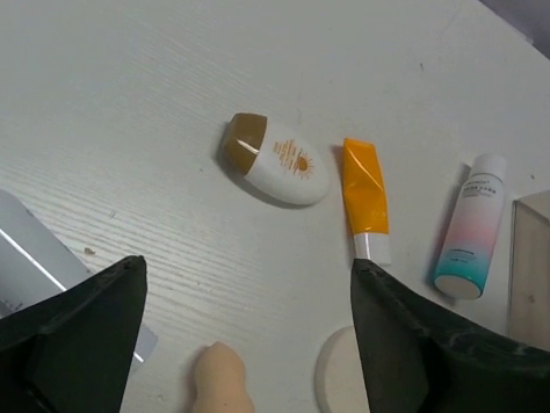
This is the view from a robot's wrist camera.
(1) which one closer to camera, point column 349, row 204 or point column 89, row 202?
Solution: Point column 89, row 202
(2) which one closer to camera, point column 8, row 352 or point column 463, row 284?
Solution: Point column 8, row 352
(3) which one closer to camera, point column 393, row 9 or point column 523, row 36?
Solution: Point column 393, row 9
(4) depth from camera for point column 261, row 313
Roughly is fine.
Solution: Approx. 34 cm
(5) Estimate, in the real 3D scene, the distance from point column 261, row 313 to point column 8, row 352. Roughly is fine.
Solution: Approx. 28 cm
